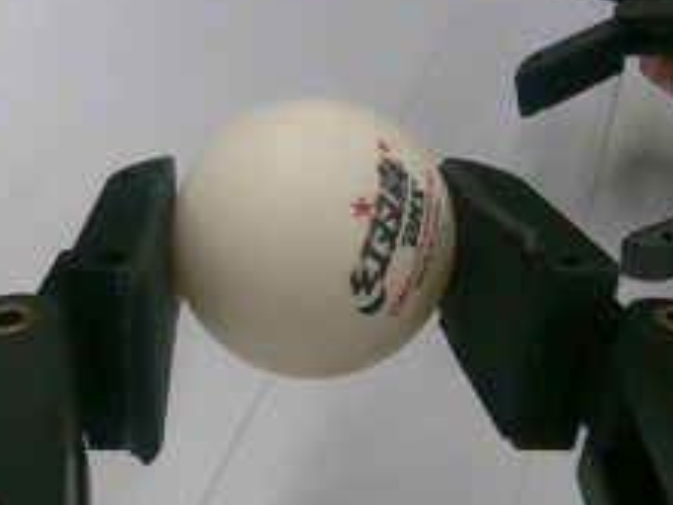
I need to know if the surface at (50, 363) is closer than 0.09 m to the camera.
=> Yes.
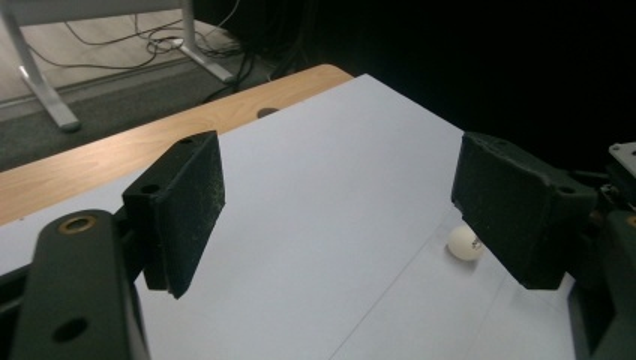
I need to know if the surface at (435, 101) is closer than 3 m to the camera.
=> Yes.
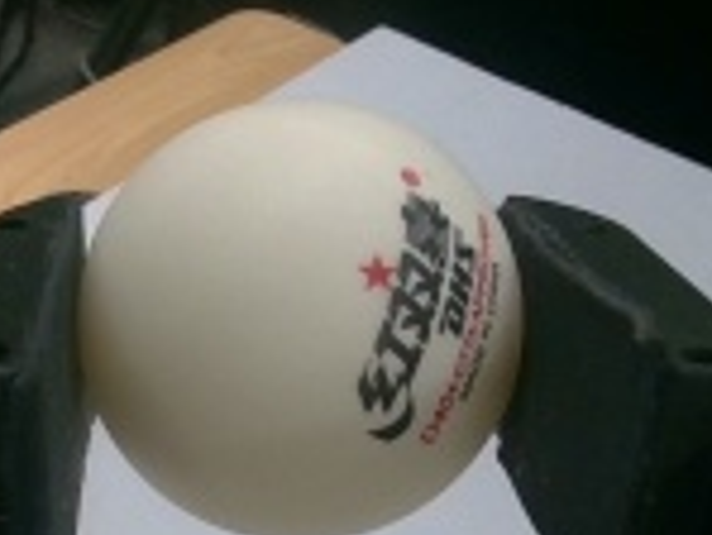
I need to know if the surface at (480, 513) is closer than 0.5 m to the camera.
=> Yes.
